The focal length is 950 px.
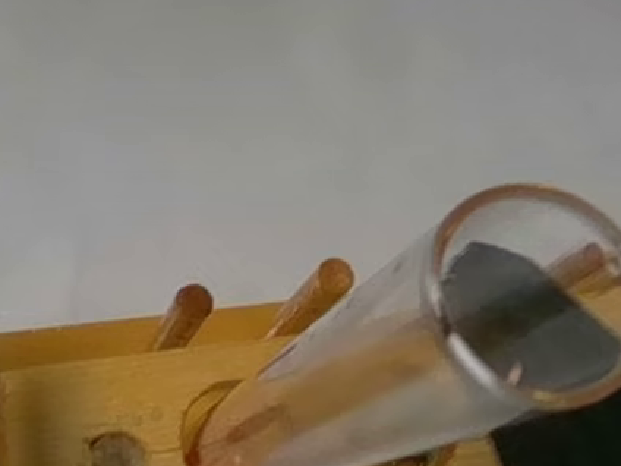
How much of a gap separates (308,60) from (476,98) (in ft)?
0.19

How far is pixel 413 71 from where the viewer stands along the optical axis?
330 mm

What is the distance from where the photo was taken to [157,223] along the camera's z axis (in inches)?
11.06

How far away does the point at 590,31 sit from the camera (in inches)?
14.09

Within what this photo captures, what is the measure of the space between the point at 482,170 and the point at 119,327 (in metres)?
0.14

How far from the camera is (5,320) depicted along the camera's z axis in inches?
10.08

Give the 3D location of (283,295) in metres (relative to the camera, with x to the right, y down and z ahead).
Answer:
(-0.009, 0.018, 0.282)

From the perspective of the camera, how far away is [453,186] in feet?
1.03

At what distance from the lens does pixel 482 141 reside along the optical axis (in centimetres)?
32.6

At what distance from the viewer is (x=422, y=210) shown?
0.31 meters

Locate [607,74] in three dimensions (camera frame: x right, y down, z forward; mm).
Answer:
(96, -53, 352)

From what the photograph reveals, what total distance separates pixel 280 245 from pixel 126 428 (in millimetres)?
131

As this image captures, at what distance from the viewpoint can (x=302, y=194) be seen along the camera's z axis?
0.980 ft

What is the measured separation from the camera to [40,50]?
0.964 ft

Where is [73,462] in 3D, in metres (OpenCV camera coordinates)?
(-0.041, 0.040, 0.158)
